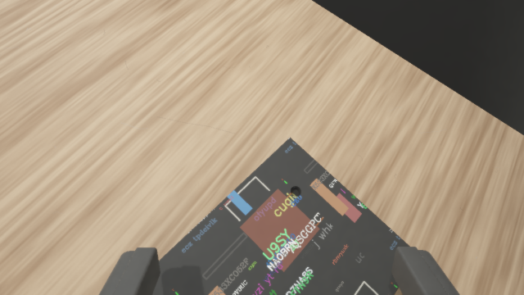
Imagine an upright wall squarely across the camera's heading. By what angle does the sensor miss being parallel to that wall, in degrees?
approximately 63°
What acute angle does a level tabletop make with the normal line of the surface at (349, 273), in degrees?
approximately 90°
